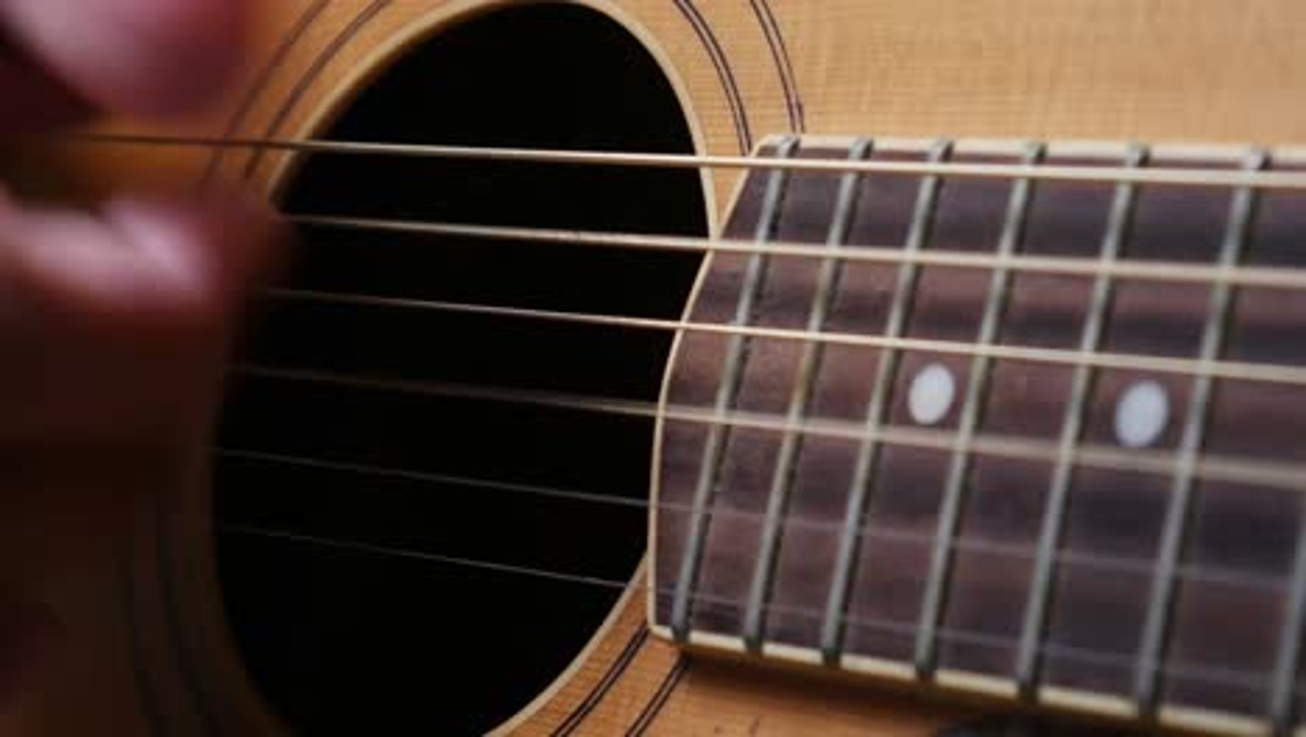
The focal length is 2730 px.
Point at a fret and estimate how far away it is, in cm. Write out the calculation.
Pixel: (1190, 453)
Edge pixels: (1139, 710), (1257, 152)
Span in the image = sqrt((1257 - 1139)^2 + (710 - 152)^2) = 570 px
True span ≈ 5.7 cm
Depth = focal length * true span / span in the image = 2730 * 5.7 / 570 = 27.3 cm
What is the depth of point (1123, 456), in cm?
27.8
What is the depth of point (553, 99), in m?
0.370
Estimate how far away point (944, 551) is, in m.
0.288
